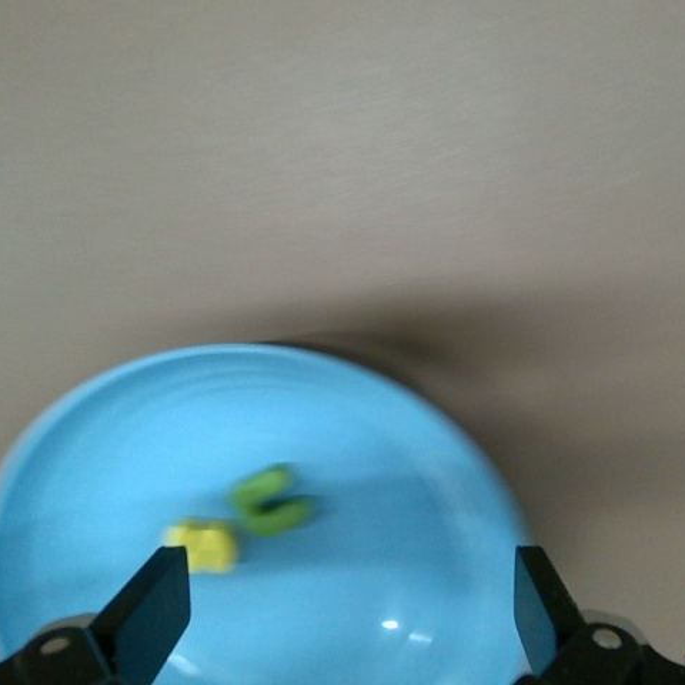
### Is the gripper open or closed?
The gripper is open.

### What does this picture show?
The picture shows a blue dish containing a small green object and a small yellow object, viewed between the black fingers of a gripper.

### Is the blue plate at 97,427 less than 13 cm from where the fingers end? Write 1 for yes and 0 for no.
1

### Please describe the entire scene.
A round, glossy blue dish rests on a plain greyish-beige surface and holds a small green object with a bent shape and a small yellow object. Two black gripper fingers enter from the lower left and lower right corners. The image is somewhat blurred, and a soft shadow falls on the surface beside the dish.

